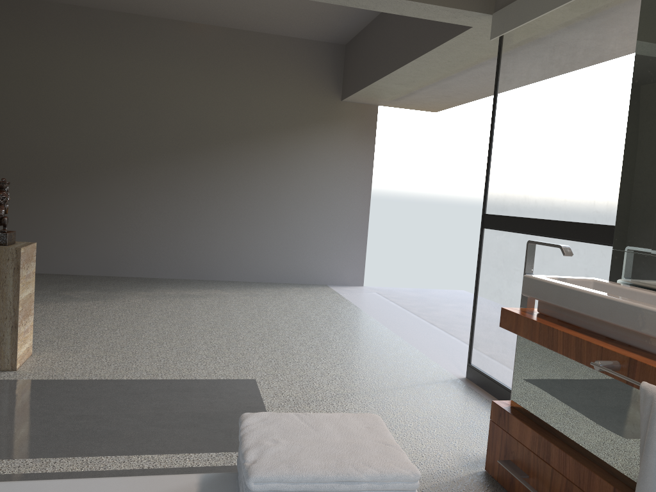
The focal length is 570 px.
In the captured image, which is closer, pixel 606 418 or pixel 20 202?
pixel 606 418

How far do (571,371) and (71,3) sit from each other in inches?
251

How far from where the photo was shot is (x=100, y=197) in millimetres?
6507

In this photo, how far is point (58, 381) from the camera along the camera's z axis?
122 inches

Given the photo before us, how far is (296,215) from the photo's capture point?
278 inches

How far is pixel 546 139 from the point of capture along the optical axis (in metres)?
5.41

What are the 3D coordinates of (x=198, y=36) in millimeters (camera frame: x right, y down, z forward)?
(-1507, -2364, 6601)

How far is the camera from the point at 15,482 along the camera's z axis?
111 cm

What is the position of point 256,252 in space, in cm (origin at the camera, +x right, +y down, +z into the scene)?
(-88, 14, 699)

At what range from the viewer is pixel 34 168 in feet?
20.7

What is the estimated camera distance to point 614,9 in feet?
24.3

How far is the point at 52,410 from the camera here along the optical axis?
106 inches

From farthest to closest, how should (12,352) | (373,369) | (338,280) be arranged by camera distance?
(338,280) → (373,369) → (12,352)

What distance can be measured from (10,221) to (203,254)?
2128mm

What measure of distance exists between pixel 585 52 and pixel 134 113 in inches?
245

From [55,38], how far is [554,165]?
5420 mm

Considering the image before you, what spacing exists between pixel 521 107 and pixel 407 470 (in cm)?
545

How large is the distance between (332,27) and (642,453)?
573cm

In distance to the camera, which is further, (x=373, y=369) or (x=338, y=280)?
(x=338, y=280)

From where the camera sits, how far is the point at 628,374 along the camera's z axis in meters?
1.69

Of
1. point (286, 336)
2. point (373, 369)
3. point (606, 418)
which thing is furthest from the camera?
point (286, 336)

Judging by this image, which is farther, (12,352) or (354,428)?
(12,352)

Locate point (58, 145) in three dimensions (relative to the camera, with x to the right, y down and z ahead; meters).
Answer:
(-3.01, -1.07, 6.35)
